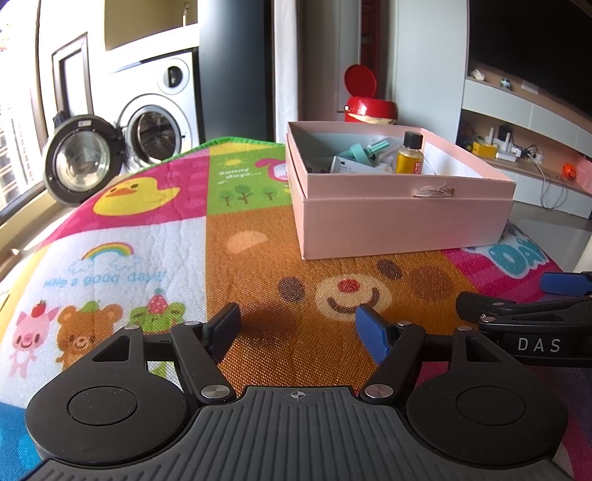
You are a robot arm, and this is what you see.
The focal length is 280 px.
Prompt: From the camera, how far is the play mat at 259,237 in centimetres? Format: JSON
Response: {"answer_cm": 23.1}

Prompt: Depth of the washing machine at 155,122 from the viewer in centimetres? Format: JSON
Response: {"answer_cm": 126.1}

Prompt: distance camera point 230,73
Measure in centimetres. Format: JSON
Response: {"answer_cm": 101.6}

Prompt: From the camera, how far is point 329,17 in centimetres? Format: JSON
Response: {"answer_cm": 100.5}

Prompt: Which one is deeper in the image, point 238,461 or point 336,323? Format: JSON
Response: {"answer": "point 336,323"}

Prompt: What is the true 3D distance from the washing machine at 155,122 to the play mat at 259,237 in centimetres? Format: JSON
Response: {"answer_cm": 142.7}

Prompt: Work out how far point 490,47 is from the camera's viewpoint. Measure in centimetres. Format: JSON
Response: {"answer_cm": 106.0}

